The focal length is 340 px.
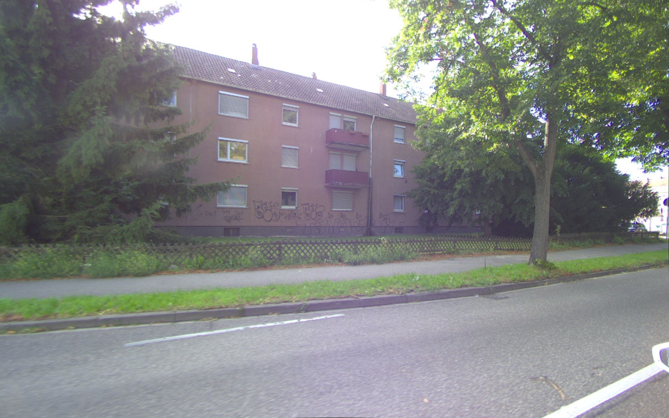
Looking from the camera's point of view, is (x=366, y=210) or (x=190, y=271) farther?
(x=366, y=210)

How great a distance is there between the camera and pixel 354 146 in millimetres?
25945

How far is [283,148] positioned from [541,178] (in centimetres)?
1708

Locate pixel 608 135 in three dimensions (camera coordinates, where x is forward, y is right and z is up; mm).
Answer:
(19492, 15451, 4152)

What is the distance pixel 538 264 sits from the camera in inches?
371

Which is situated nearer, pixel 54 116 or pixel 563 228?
pixel 54 116

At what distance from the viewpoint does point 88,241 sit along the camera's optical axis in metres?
9.17

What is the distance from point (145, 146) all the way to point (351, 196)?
17720 millimetres

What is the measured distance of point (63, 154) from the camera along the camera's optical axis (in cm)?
909

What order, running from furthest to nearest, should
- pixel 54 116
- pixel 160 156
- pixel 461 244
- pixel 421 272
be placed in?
pixel 461 244, pixel 160 156, pixel 54 116, pixel 421 272

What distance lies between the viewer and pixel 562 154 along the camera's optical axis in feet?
81.8

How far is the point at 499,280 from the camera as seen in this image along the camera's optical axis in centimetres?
793

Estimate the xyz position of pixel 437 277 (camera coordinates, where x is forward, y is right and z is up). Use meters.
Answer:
(7.63, 2.23, -1.40)

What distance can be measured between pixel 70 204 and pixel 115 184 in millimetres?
1743

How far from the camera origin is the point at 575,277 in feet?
29.8

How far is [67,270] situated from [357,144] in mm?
19841

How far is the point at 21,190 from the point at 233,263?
20.4 ft

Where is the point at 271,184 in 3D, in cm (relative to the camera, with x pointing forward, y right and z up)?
(2285, -438, 176)

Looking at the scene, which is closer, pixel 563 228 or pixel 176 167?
pixel 176 167

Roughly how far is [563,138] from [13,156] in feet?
79.5

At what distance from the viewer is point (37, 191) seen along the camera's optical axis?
391 inches

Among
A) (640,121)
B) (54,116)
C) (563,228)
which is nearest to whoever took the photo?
(54,116)

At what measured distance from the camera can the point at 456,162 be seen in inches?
391
